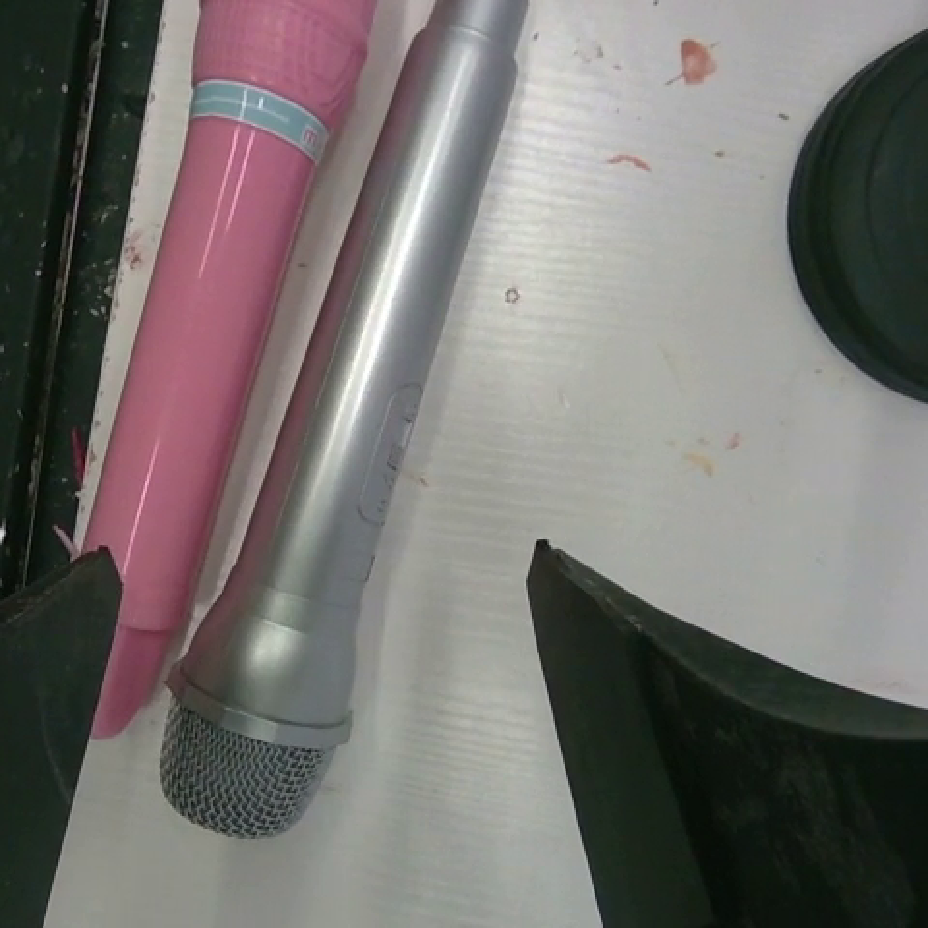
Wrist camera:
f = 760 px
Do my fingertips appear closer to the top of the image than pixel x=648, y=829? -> yes
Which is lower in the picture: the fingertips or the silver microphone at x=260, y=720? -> the silver microphone at x=260, y=720
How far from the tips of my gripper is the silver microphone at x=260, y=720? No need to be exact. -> ~5 cm
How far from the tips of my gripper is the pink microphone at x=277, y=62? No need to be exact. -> ~12 cm
